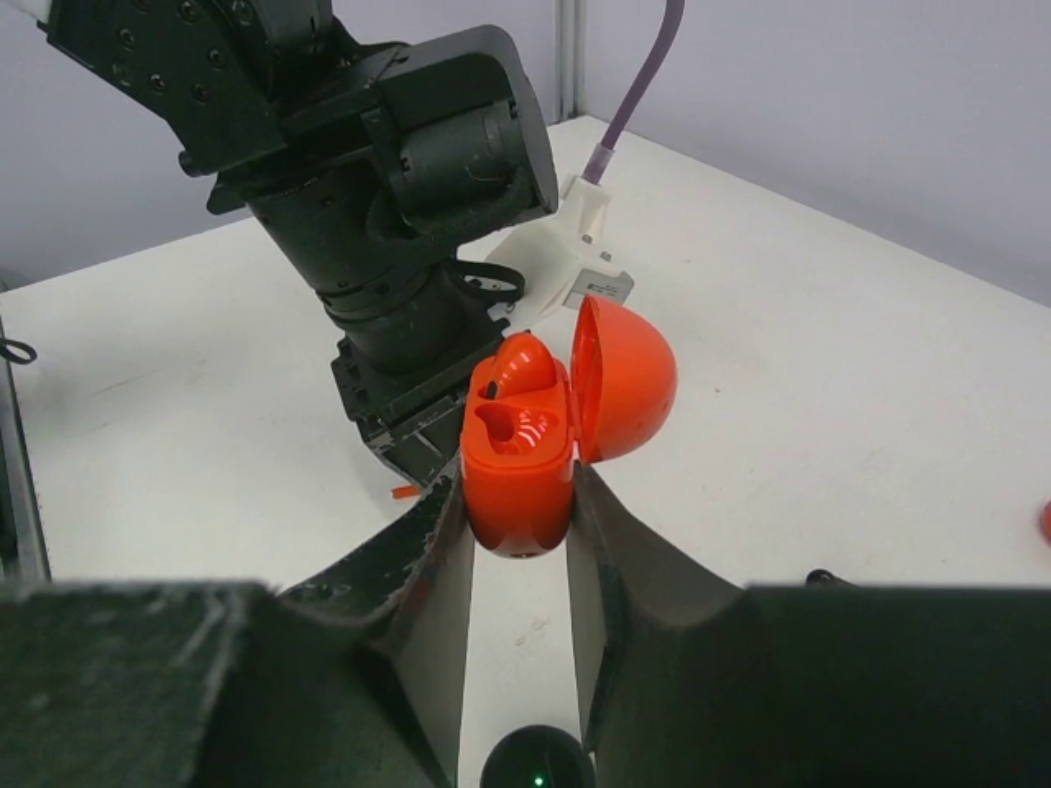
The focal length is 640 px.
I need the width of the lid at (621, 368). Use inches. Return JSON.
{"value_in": 0.8}

